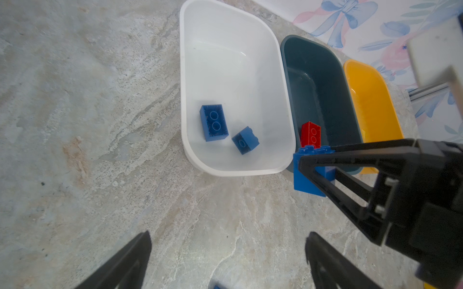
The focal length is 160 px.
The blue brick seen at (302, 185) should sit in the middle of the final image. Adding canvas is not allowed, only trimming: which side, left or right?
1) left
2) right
1
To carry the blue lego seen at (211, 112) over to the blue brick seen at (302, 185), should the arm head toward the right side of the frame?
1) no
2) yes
2
